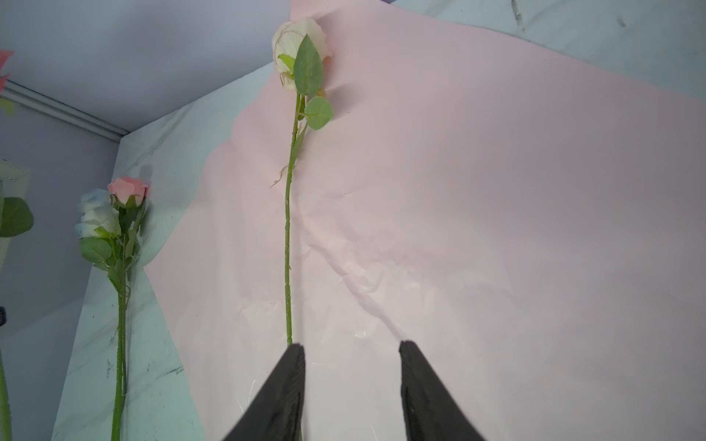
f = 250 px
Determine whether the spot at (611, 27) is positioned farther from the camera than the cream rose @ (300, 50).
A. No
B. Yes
A.
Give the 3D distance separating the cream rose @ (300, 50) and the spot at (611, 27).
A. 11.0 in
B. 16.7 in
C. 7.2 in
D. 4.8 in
A.
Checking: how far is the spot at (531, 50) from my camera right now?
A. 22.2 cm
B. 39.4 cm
A.
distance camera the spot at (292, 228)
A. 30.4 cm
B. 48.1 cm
A.
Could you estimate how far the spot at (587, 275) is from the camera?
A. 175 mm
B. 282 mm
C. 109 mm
A.
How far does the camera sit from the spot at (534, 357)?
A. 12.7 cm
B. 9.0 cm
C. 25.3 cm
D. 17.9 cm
D.
